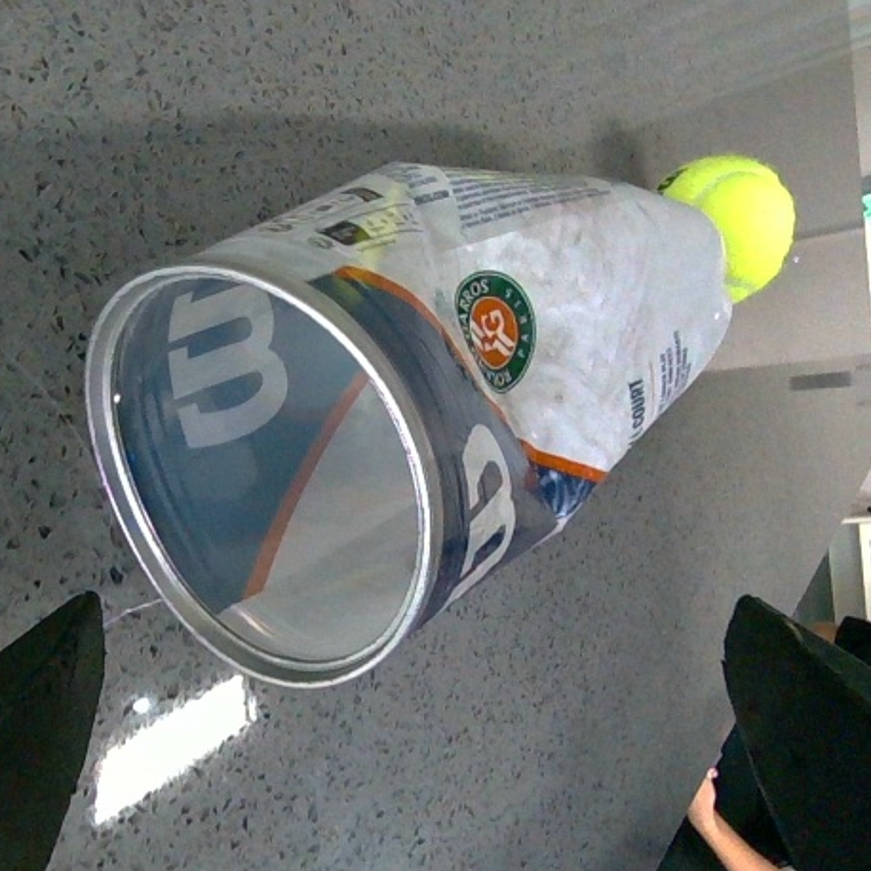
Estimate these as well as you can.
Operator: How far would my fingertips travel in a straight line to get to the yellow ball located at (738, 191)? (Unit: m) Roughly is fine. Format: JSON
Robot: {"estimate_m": 0.30}
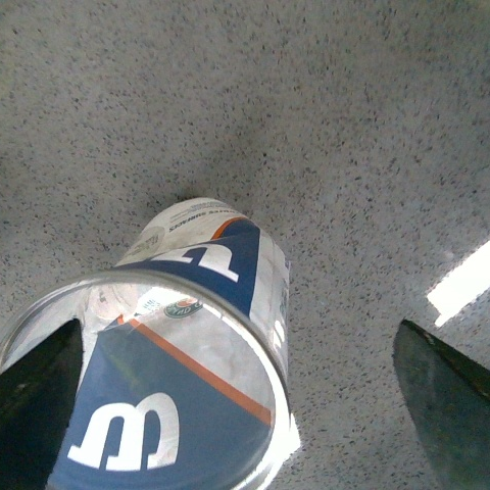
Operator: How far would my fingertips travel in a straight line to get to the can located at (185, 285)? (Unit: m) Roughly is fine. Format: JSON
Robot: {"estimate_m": 0.02}
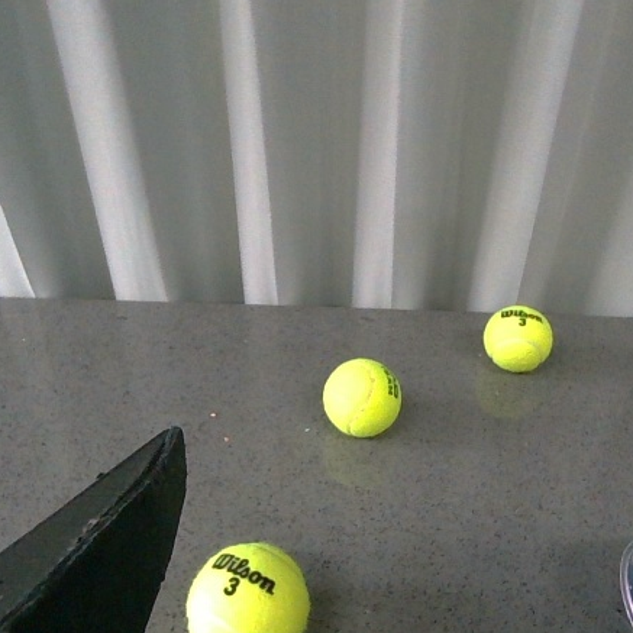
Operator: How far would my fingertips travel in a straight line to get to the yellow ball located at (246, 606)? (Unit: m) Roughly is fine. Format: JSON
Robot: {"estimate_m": 0.25}
